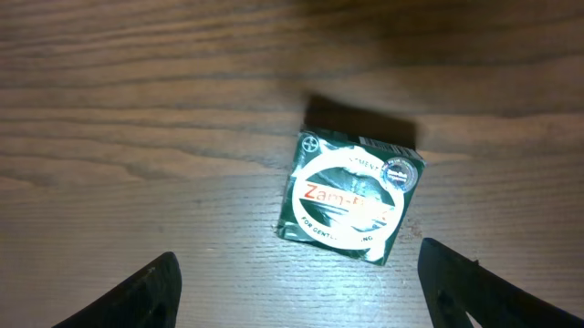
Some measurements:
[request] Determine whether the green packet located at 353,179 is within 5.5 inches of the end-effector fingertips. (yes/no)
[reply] yes
